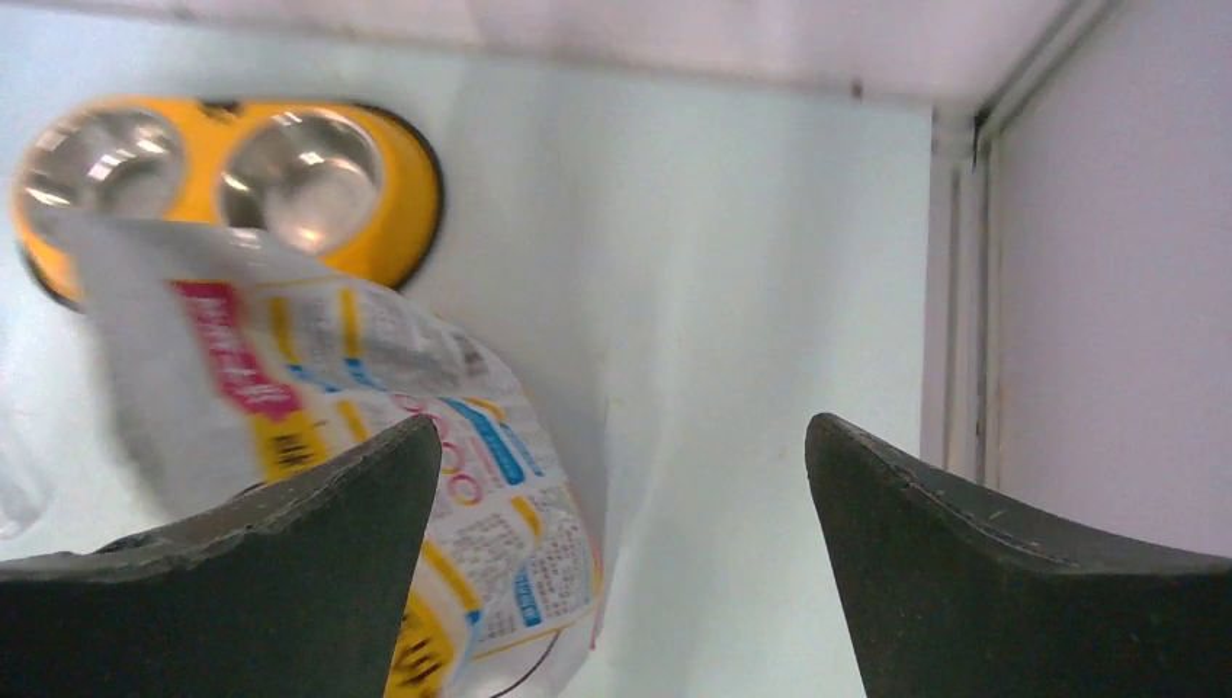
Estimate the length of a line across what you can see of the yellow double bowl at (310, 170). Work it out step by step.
Physical span ≈ 34.9 cm
Edges: (13, 203), (442, 182)
Span in pixels = √((442 - 13)² + (203 - 182)²) = 430 px
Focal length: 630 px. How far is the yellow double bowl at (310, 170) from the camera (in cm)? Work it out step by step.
Distance = focal length · physical span / span in pixels = 630 · 34.9 / 430 = 51.1 cm
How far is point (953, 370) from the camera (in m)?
0.51
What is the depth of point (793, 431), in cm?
48.8
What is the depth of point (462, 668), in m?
0.26
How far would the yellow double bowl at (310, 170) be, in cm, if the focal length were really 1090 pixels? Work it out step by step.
Distance = focal length · physical span / span in pixels = 1090 · 34.9 / 430 = 88.5 cm
